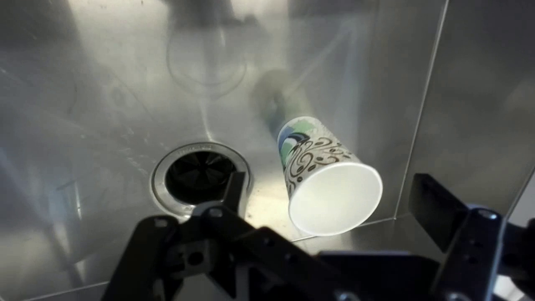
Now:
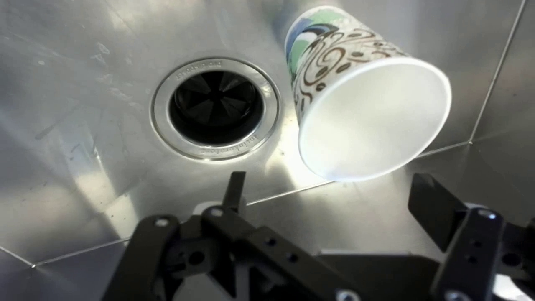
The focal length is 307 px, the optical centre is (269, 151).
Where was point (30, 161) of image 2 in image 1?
[44, 207]
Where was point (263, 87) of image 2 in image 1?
[239, 164]
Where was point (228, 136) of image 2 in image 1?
[206, 199]
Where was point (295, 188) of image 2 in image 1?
hidden
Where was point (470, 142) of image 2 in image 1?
[394, 218]
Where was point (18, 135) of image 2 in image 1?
[43, 186]
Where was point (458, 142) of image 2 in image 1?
[386, 217]
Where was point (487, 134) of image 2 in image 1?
[405, 213]
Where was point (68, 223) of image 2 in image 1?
[54, 265]
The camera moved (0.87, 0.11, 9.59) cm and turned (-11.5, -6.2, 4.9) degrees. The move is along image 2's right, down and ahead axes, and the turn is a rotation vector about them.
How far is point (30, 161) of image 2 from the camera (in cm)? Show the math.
Same point in image 1: (44, 207)
Lens distortion: small
Without the rotation = (44, 207) rotated by (11.5, 6.2, -4.9) degrees = (98, 159)
Parallax in x = 98 - 30 = 68 px
Pixels from centre = 98 - 269 = -171 px
Depth = (focal length * move right - pixels from centre * move ahead) / parallax = (307 * 0.87 - (-171) * 9.59) / 68 = (267.09 - (-1639.89)) / 68 = 1906.98 / 68 = 28.0 cm
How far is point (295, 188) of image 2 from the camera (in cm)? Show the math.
Same point in image 1: hidden, so can't triangulate
Depth by eye ≈ 38.8 cm
